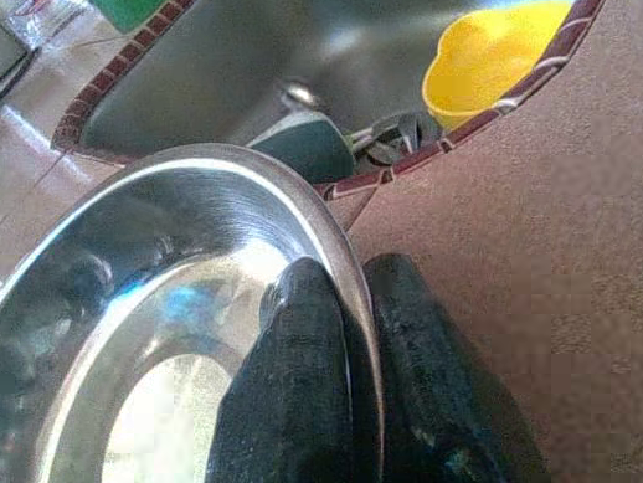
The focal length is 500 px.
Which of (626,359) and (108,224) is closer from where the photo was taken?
(626,359)

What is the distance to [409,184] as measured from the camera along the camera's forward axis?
149 mm

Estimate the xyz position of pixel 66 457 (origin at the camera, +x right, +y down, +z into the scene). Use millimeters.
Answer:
(-85, 72, 163)

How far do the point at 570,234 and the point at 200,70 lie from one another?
44.8cm

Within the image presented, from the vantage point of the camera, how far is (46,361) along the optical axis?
16.8cm

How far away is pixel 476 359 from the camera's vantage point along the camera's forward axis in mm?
73

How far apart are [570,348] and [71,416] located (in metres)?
0.16

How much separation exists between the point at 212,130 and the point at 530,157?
0.42 m

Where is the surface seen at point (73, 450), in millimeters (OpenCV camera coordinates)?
(-83, 70, 164)

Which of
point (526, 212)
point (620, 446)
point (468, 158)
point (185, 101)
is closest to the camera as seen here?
point (620, 446)

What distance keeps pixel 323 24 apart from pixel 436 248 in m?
0.47

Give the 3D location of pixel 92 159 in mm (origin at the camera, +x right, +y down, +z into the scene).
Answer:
(-144, -52, 312)

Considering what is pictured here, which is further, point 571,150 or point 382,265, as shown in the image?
point 571,150

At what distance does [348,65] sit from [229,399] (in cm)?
51.4

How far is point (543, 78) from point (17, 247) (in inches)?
11.04

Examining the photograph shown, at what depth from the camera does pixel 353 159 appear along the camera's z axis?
0.40 m

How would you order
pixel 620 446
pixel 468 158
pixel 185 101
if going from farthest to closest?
1. pixel 185 101
2. pixel 468 158
3. pixel 620 446

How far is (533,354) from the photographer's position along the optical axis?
100 millimetres

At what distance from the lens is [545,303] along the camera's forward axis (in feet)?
0.35

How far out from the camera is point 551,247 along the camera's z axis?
0.371 ft

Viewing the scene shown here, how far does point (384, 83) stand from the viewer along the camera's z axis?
0.49 m

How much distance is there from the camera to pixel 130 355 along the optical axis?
0.566 ft

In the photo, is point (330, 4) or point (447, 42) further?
point (330, 4)
